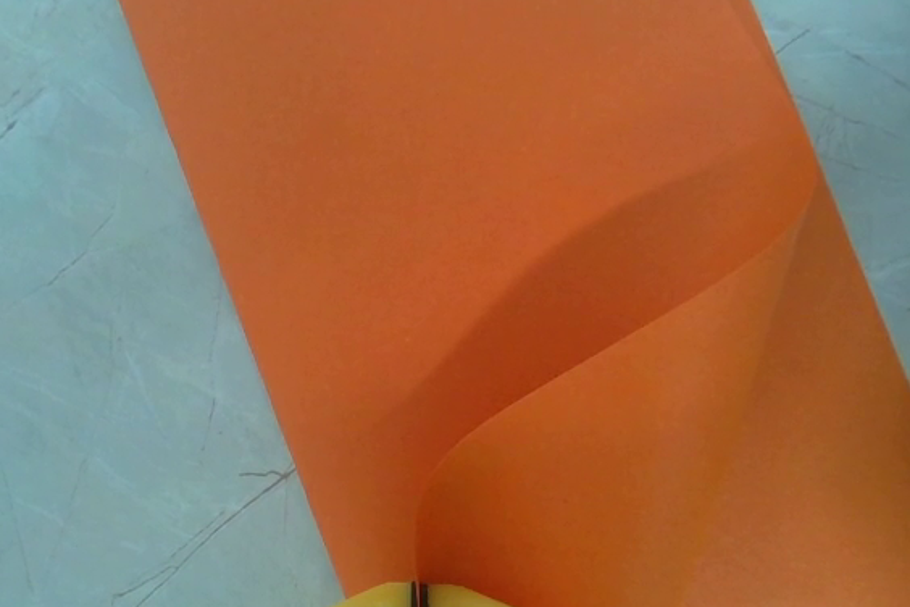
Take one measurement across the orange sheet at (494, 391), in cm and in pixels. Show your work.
Physical size ≈ 9.4 cm
Endpoints: (298, 466), (852, 256)
Size in the image = √((852 − 298)² + (466 − 256)²) = 592 px
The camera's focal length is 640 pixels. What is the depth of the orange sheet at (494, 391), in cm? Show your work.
Distance = focal length × physical size ÷ size in the image = 640 × 9.4 ÷ 592 = 10.2 cm
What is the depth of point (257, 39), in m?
0.107
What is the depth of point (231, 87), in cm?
10.8
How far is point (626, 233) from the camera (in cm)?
10.1
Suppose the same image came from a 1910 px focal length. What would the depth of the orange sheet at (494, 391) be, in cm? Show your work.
Distance = focal length × physical size ÷ size in the image = 1910 × 9.4 ÷ 592 = 30.3 cm
